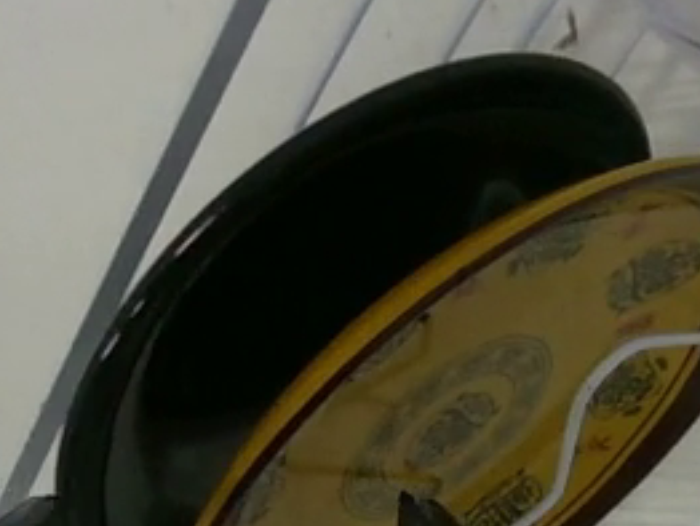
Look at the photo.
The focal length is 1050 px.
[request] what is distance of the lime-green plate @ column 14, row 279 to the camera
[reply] No lime-green plate in view, so I can't say.
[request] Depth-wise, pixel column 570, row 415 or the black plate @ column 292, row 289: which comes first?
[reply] the black plate @ column 292, row 289
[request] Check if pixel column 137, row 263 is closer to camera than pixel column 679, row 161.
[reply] nope
